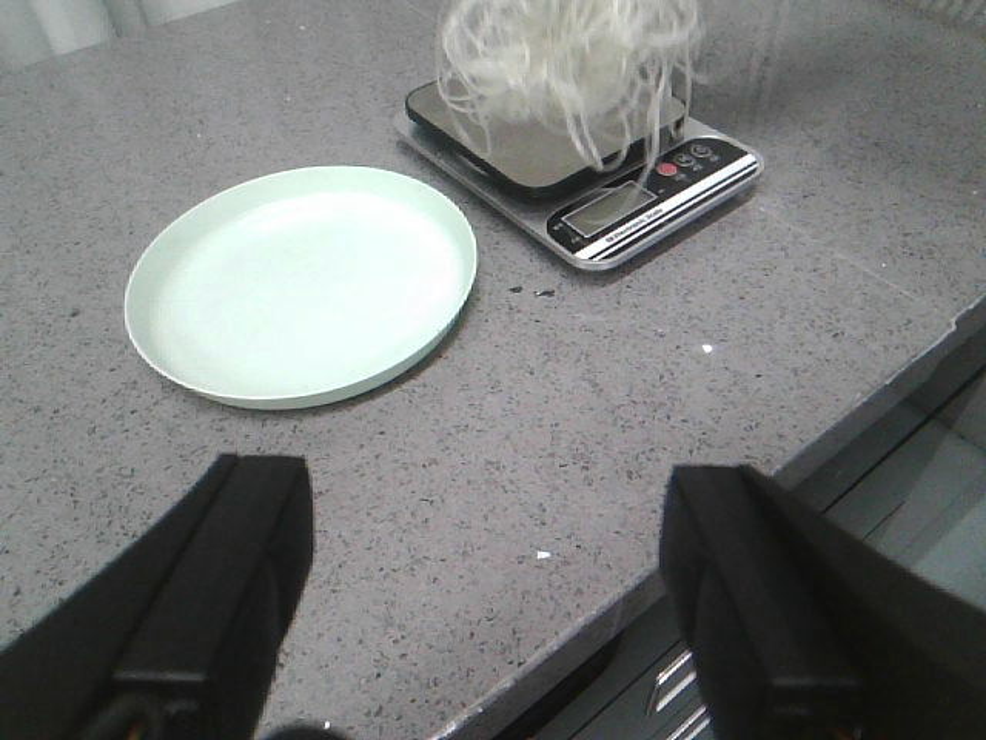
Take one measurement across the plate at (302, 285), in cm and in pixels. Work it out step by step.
Physical size ≈ 17.9 cm
Edges: (127, 323), (474, 253)
Apparent size = sqrt((474 - 127)^2 + (323 - 253)^2) = 354 px
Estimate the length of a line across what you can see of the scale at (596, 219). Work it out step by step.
Physical size ≈ 17.6 cm
Edges: (444, 172), (743, 189)
Apparent size = sqrt((743 - 444)^2 + (189 - 172)^2) = 299 px
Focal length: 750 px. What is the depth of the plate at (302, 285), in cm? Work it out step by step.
Depth = focal length * physical size / apparent size = 750 * 17.9 / 354 = 37.9 cm
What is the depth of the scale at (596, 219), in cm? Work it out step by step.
Depth = focal length * physical size / apparent size = 750 * 17.6 / 299 = 44.1 cm
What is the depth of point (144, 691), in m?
0.070
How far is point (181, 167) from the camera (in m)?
0.518
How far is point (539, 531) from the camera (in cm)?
31.0
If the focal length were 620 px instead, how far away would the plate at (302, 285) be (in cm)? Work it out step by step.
Depth = focal length * physical size / apparent size = 620 * 17.9 / 354 = 31.4 cm
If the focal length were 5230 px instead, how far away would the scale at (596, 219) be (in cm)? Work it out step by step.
Depth = focal length * physical size / apparent size = 5230 * 17.6 / 299 = 307.9 cm
